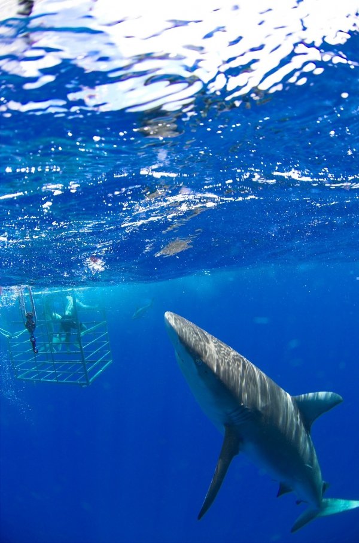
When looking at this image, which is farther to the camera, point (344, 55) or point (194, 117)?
point (194, 117)

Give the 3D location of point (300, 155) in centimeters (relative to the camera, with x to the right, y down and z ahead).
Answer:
(330, -318, 931)

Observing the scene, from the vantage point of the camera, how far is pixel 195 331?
461 centimetres

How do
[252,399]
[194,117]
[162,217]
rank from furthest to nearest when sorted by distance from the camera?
[162,217], [194,117], [252,399]

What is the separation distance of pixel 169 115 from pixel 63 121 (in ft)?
6.60

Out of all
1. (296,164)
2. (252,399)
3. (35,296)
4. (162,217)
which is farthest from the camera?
(35,296)

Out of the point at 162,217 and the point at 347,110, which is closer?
the point at 347,110

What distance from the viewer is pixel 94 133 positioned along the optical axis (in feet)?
22.8

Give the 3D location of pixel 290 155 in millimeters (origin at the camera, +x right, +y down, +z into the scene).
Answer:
(3025, -3147, 9273)

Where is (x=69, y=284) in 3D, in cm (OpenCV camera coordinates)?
(-899, 102, 2772)

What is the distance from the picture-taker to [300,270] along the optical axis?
4256 cm

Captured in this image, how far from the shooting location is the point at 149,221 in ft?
44.3

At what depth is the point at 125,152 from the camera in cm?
786

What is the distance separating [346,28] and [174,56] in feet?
8.56

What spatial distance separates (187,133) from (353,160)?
5.80 meters

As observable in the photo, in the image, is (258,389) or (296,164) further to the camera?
(296,164)

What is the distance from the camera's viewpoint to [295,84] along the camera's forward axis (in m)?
6.27

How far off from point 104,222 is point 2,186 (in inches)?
178

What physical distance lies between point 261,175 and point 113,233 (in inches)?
268

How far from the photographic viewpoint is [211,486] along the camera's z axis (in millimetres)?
4297

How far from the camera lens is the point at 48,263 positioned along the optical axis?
1858 centimetres

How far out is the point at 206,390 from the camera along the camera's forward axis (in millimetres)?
4586

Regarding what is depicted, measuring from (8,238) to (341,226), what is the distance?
56.2ft
